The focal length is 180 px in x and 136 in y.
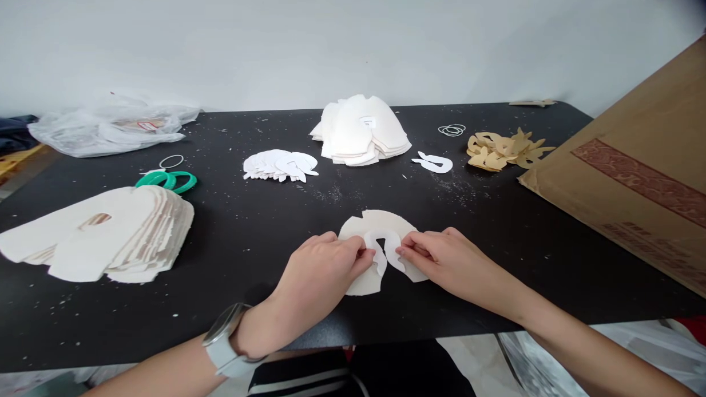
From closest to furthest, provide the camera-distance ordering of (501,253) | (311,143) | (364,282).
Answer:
(364,282)
(501,253)
(311,143)

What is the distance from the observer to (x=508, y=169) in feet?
1.111

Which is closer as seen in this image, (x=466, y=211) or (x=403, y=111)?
(x=466, y=211)

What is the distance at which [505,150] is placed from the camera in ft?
1.141

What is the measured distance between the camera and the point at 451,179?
1.065 feet

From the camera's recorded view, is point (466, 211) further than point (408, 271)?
Yes

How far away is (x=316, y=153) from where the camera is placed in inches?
14.16

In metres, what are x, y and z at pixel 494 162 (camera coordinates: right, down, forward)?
(0.279, -0.096, 0.347)

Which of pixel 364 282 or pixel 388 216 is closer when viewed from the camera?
pixel 364 282

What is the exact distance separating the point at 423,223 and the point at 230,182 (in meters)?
0.344

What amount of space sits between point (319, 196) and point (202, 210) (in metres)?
0.189

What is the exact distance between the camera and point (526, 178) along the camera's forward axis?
0.308 metres

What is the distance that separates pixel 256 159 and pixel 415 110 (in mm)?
432

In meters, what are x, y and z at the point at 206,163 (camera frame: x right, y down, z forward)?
(-0.292, -0.093, 0.352)

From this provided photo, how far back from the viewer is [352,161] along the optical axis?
0.335m

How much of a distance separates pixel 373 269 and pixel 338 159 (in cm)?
25.1

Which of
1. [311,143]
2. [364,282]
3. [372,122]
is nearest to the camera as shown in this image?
[364,282]

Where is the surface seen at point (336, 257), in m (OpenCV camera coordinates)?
(-0.017, 0.079, 0.183)

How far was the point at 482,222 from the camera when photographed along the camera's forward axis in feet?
0.892

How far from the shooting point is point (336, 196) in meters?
0.302

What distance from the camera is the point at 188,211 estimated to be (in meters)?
0.279

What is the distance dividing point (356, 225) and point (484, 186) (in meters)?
0.250

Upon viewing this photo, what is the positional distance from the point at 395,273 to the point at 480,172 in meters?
0.290
